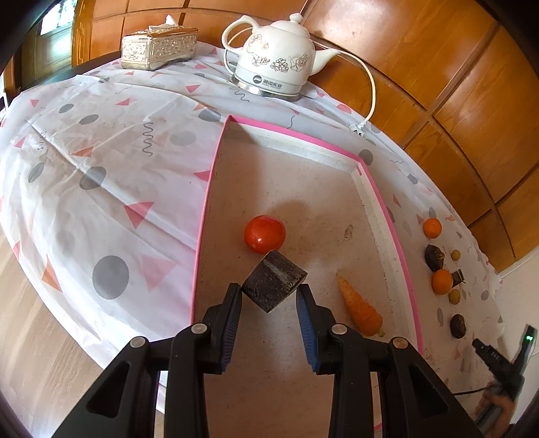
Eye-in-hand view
For the red tomato at x=264, y=235, the width is 2.9 centimeters.
Looking at the pink-rimmed tray at x=289, y=175 and the white electric kettle at x=278, y=60, what sits nearer the lens is the pink-rimmed tray.
As far as I can tell, the red tomato at x=264, y=235 is 14.1 centimeters from the camera.
